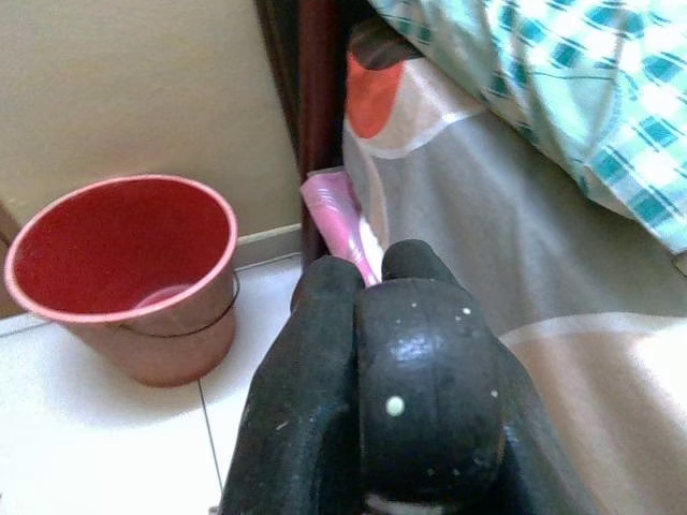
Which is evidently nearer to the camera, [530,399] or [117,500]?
[530,399]

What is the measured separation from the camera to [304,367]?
0.062 m

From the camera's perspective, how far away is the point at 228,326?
0.767 m

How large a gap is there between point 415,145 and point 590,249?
185mm

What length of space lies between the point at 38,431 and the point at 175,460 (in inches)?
9.10

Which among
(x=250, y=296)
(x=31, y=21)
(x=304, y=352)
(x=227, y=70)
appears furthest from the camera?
(x=250, y=296)

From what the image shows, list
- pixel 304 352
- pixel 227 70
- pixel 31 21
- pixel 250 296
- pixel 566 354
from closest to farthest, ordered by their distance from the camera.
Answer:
1. pixel 304 352
2. pixel 566 354
3. pixel 31 21
4. pixel 227 70
5. pixel 250 296

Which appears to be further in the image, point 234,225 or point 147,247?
point 147,247

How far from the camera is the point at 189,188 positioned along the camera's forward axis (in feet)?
2.246

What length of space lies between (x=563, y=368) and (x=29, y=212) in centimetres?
75.9

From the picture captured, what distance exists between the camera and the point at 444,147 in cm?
37.4

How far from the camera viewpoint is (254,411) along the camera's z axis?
0.200 ft

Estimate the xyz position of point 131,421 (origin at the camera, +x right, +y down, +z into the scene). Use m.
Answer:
(-0.359, 0.287, 0.732)

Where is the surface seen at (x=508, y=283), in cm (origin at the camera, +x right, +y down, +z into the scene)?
(12.3, 2.6, 33.4)

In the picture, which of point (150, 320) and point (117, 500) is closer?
point (150, 320)

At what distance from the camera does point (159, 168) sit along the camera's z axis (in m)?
0.710

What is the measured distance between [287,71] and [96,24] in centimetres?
23.4

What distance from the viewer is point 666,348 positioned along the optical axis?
0.250 m

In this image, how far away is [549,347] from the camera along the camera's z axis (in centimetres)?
30.9

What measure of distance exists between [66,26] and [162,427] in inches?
23.54

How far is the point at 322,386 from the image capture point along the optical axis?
61mm

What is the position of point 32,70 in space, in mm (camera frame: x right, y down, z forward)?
(-387, -221, 544)

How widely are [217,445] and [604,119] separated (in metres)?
0.711
